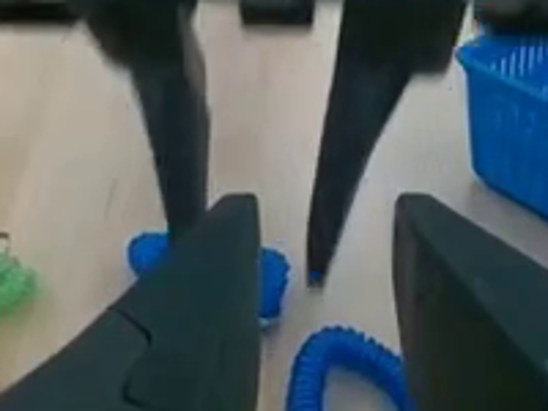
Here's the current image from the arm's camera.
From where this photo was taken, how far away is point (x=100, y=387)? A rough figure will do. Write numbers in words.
Six centimetres.
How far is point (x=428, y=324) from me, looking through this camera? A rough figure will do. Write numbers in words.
Nine centimetres.
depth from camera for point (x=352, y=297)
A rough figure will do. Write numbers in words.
Thirty-two centimetres.
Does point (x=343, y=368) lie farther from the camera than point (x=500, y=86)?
Nope.
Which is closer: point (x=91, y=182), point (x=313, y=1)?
Point (x=313, y=1).
